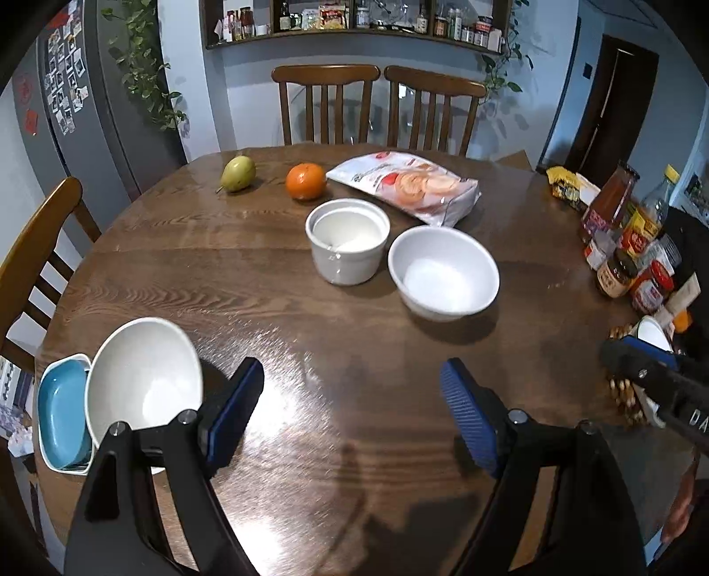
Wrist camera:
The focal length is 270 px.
Question: Tell me the distance from the camera to point x=423, y=63. Answer in m. Just the number.
Answer: 0.896

Question: Can you tell how far point x=161, y=365 is from the camera in m? Just the number.
Answer: 0.208

Question: what depth is point x=311, y=127 at
Answer in m. Just the number.
Answer: 1.017

Question: For point x=383, y=434 and point x=267, y=220, whose distance to the camera is larger?
Answer: point x=267, y=220

Question: Out of point x=473, y=149 and point x=526, y=420, which is closer in?
Answer: point x=526, y=420

Question: Point x=267, y=220 is how far from point x=311, y=127 in m? Just the number.
Answer: 0.887

